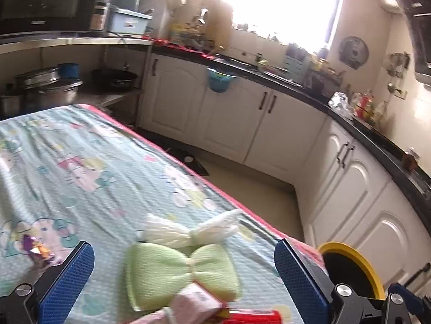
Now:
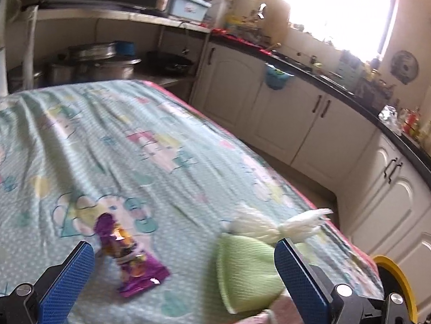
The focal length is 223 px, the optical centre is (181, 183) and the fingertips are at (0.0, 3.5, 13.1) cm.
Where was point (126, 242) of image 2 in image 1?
[45, 256]
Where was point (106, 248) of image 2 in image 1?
[33, 262]
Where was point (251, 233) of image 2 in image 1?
[159, 240]
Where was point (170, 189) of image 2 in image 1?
[90, 208]
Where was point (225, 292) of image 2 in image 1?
[132, 293]
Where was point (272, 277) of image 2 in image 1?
[175, 278]
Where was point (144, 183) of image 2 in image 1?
[70, 205]
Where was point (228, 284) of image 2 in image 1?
[134, 286]
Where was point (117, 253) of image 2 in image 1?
[40, 264]
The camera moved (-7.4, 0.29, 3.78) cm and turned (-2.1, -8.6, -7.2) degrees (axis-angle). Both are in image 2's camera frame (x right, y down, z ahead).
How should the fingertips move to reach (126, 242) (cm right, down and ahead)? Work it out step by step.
Match in image 1: (45, 256)
Lens distortion: too large to triangulate
Depth ≈ 17.2 cm
Right of the camera ≈ -4.4 cm
Down from the camera ≈ 4.8 cm
From the fingertips = (right, down, depth) - fingertips = (-4.4, 4.8, 17.2) - (0.0, 3.5, 13.1) = (-4.4, 1.3, 4.1) cm
Between the fingers? no
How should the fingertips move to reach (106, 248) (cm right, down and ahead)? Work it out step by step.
Match in image 1: (33, 262)
Lens distortion: too large to triangulate
Depth ≈ 18.0 cm
Right of the camera ≈ -6.5 cm
Down from the camera ≈ 5.6 cm
From the fingertips = (right, down, depth) - fingertips = (-6.5, 5.6, 18.0) - (0.0, 3.5, 13.1) = (-6.5, 2.1, 4.9) cm
Between the fingers? no
